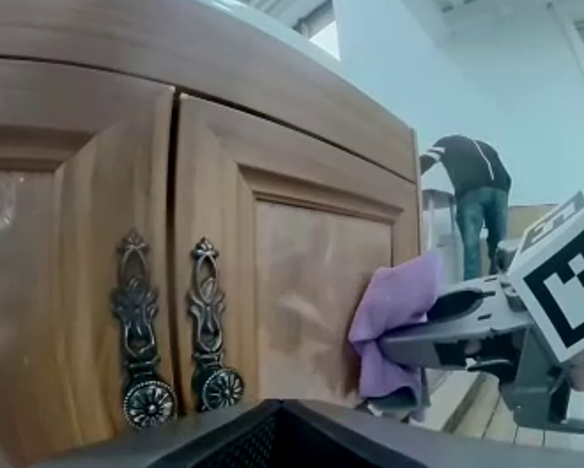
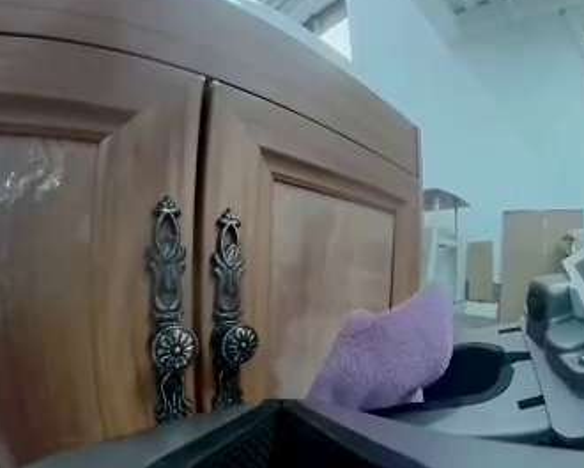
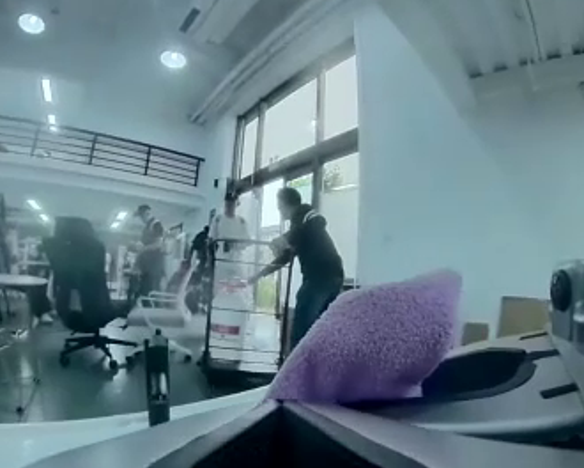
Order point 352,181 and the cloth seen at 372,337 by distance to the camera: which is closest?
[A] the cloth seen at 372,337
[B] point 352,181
[A] the cloth seen at 372,337

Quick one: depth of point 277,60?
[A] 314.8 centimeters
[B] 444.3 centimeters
[B] 444.3 centimeters

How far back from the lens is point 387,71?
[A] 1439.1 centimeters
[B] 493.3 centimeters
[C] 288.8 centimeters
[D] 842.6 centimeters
[C] 288.8 centimeters

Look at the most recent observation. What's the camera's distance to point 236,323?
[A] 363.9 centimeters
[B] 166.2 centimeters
[B] 166.2 centimeters

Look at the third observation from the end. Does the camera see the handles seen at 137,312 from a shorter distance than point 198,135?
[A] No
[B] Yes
[B] Yes

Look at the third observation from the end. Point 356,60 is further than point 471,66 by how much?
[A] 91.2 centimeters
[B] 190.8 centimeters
[A] 91.2 centimeters

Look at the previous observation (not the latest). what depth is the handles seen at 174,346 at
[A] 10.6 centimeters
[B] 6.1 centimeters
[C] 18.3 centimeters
[A] 10.6 centimeters

